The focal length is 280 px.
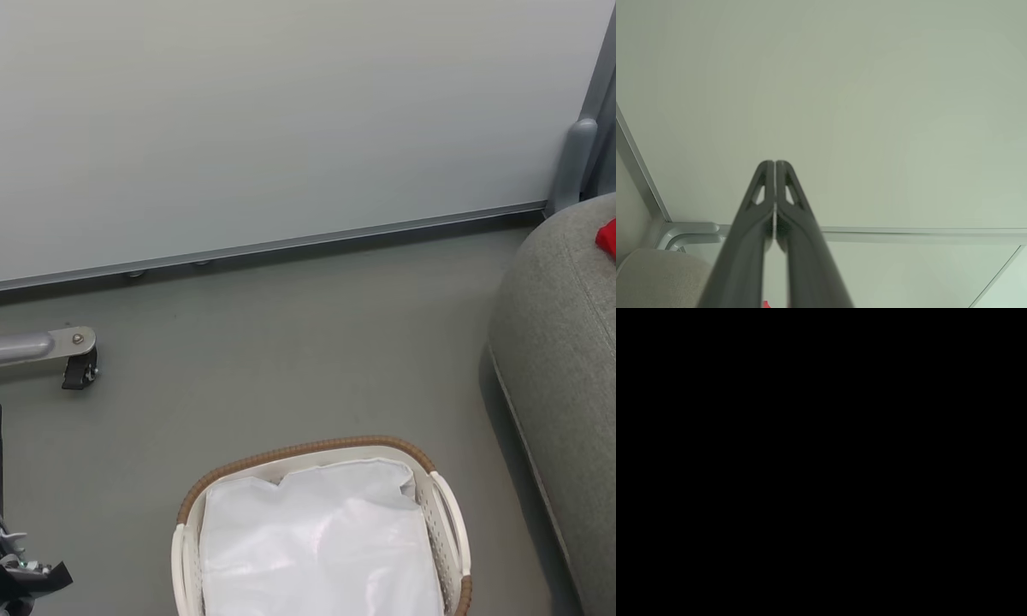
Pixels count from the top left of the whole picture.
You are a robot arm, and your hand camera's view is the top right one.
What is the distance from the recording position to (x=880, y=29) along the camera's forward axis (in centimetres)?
52.2

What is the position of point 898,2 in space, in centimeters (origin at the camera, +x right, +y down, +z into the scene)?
(13.1, -26.3, 49.7)

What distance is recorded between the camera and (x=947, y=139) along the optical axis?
0.691m

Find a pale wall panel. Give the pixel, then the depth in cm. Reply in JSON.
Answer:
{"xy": [857, 73], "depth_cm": 56.9}

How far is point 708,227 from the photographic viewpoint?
2.735ft

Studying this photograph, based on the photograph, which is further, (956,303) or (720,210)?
(956,303)

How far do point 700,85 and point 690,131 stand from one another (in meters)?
0.128

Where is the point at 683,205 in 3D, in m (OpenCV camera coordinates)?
(-0.417, 0.159, 0.771)

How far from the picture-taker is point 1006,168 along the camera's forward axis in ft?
2.489

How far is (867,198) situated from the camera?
0.800 metres

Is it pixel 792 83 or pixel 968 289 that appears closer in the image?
pixel 792 83

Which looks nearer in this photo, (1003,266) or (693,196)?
(693,196)

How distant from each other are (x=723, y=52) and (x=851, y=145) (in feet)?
1.179

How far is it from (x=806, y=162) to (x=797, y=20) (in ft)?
1.101

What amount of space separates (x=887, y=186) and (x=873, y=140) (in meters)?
0.165

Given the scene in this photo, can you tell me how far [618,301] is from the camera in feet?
1.551

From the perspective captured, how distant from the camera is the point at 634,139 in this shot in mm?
615

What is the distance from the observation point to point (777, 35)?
509 millimetres
